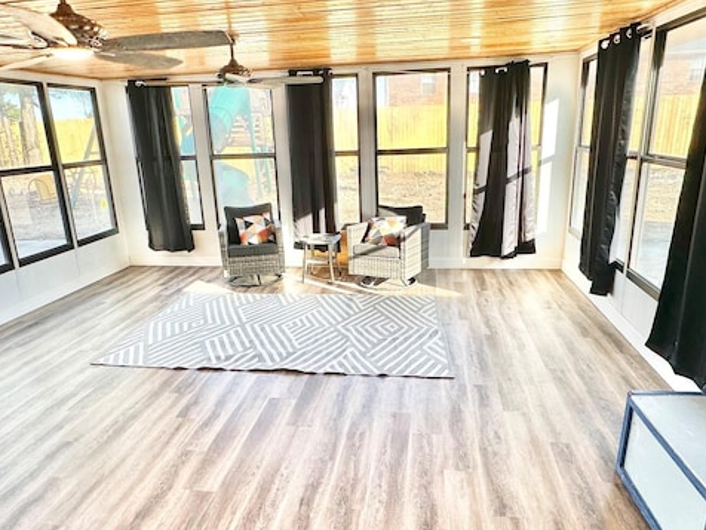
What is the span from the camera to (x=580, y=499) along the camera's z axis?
2238 mm

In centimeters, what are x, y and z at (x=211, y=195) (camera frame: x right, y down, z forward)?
(-186, -91, 624)

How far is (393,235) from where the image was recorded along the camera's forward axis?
5293 millimetres

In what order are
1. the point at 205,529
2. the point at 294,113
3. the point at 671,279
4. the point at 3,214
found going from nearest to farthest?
the point at 205,529 → the point at 671,279 → the point at 3,214 → the point at 294,113

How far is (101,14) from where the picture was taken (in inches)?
115

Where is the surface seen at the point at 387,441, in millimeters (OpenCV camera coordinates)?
(195, 1006, 2706)

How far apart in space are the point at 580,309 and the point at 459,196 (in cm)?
198

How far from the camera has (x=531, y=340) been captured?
3.98 metres

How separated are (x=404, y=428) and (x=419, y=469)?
37 centimetres

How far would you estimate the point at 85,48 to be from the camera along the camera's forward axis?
2.17 m

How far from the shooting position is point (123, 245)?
6.49 meters

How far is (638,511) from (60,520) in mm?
2647

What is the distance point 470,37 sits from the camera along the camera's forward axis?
4245 millimetres

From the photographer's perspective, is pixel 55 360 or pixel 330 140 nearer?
pixel 55 360

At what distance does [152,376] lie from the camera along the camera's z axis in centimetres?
351

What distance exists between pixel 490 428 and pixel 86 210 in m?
5.43

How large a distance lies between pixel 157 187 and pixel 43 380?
322 cm

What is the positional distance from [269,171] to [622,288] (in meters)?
4.15

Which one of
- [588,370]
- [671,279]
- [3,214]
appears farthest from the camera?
[3,214]

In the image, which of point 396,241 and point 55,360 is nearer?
point 55,360

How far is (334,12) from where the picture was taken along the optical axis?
3.09 metres

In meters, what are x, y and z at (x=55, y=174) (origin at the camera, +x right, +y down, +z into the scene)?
(-3.38, -1.02, 5.37)

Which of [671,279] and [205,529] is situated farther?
[671,279]
